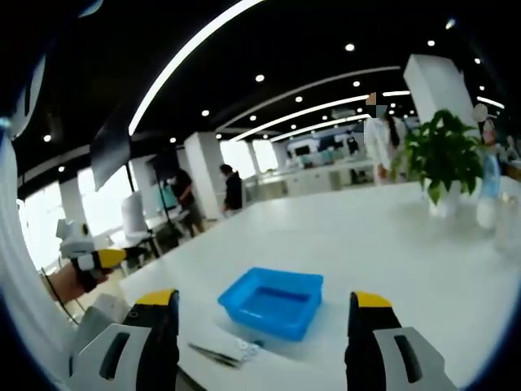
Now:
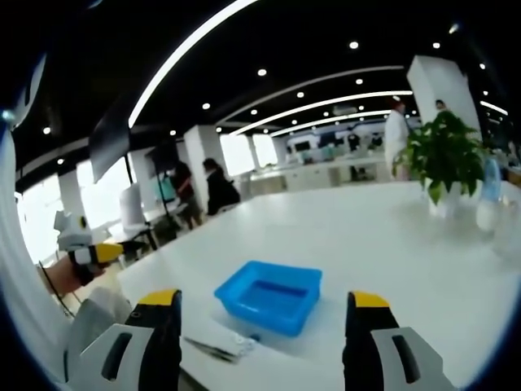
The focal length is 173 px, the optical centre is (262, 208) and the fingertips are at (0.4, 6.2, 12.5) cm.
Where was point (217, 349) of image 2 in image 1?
[221, 355]
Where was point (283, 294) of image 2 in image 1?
[286, 299]
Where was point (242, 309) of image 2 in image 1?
[245, 315]
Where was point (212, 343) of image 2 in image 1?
[216, 349]
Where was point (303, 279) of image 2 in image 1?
[305, 285]
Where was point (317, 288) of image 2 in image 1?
[319, 293]
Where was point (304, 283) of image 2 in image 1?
[306, 289]
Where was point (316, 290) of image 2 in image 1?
[318, 295]
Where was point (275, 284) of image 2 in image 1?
[278, 290]
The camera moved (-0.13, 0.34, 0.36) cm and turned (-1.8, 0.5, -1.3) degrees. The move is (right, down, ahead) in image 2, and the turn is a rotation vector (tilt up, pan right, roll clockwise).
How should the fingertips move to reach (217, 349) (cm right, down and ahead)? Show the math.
In image 1: (221, 355)
Lens distortion: too large to triangulate
Estimated depth ~ 20.5 cm
Right of the camera ~ -7.4 cm
Down from the camera ~ 23.1 cm
Offset = (right, down, depth) - fingertips = (-7.4, 23.1, 20.5) - (0.4, 6.2, 12.5) = (-7.8, 16.9, 8.0) cm
Between the fingers? no
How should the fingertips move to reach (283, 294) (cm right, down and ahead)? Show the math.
In image 1: (286, 299)
Lens distortion: too large to triangulate
Estimated depth ~ 31.2 cm
Right of the camera ~ 4.2 cm
Down from the camera ~ 17.1 cm
Offset = (right, down, depth) - fingertips = (4.2, 17.1, 31.2) - (0.4, 6.2, 12.5) = (3.8, 10.9, 18.7) cm
Between the fingers? no
